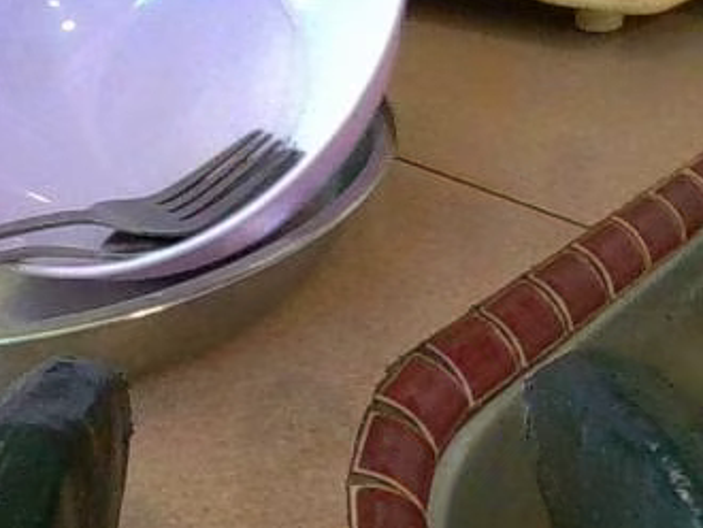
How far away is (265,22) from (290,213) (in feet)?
0.265

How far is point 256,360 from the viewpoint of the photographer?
195 mm

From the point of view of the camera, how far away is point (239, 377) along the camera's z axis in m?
0.190

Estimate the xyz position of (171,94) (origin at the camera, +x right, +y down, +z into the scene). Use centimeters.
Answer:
(-5.1, -4.8, 24.2)

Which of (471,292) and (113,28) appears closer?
(471,292)

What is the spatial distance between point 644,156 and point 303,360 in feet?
0.458

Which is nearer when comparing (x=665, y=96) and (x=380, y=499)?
(x=380, y=499)

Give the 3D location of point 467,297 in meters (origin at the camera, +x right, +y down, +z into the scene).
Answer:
(0.028, 0.008, 0.215)

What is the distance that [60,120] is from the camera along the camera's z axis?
237 mm

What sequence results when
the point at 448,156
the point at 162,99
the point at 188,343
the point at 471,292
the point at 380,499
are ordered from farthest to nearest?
the point at 448,156 → the point at 162,99 → the point at 471,292 → the point at 188,343 → the point at 380,499

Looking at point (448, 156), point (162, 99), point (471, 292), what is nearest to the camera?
point (471, 292)

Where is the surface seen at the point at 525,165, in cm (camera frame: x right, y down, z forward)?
(5.2, -3.0, 27.2)

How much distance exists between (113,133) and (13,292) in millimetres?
54

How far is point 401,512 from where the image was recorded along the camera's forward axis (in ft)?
0.523

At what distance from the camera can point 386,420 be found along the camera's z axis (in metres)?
0.177

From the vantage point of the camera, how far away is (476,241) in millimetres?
236

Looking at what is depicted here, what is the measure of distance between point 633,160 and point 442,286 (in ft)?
0.299

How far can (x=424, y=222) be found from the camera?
0.804 ft

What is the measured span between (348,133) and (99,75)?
4.03 inches

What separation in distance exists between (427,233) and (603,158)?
0.232 ft

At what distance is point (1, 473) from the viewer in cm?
6.7

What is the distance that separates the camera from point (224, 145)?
0.235 m

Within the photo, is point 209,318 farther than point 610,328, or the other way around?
point 610,328
